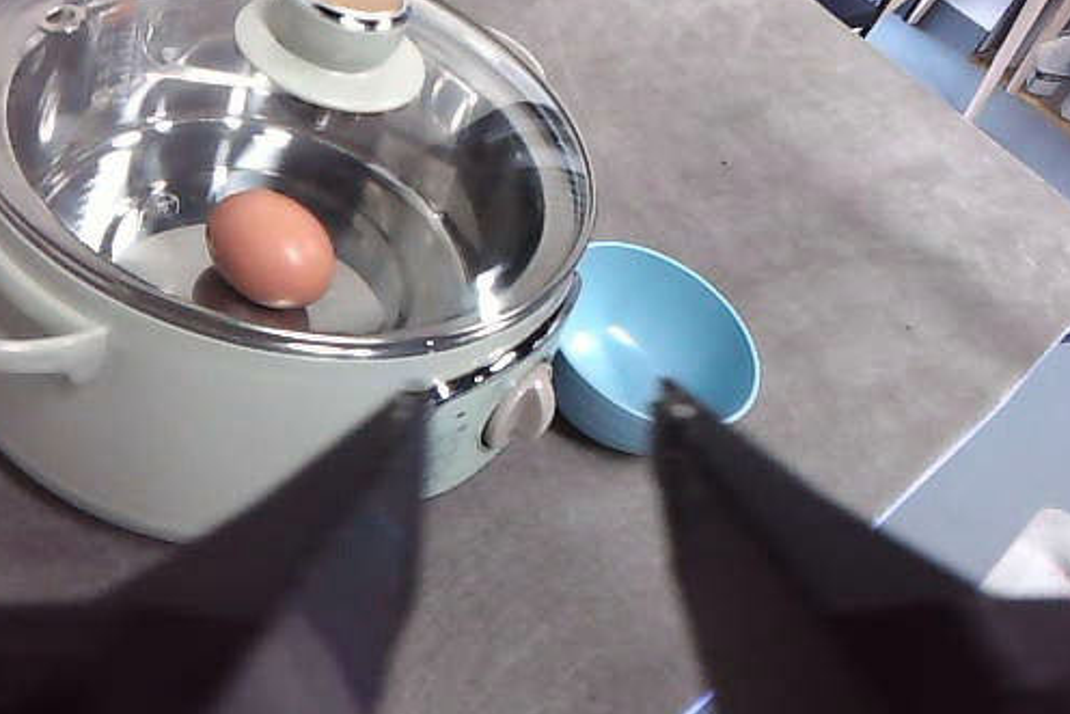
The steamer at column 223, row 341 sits 286 mm from the camera.
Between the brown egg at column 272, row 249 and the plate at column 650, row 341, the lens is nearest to the brown egg.
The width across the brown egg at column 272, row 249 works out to 55 mm.
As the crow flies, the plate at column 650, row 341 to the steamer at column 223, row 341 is 286 mm.
